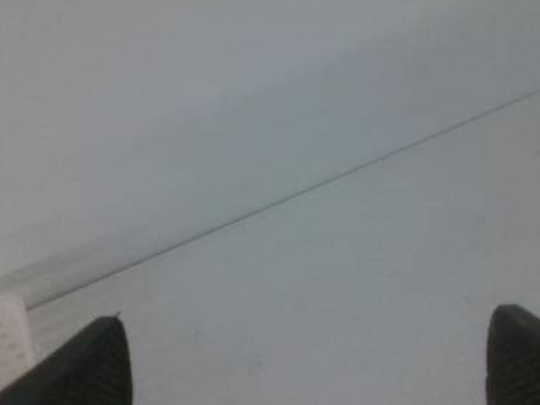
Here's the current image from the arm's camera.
* **Euclidean distance point [523, 101] to point [128, 307] (centimeters):** 57.7
* **less depth (point [188, 202] vs point [523, 101]):** point [188, 202]
* **farther target (point [150, 271], point [202, 31]):** point [150, 271]
* **point [457, 241] distance to camera (centimeters):** 65.8
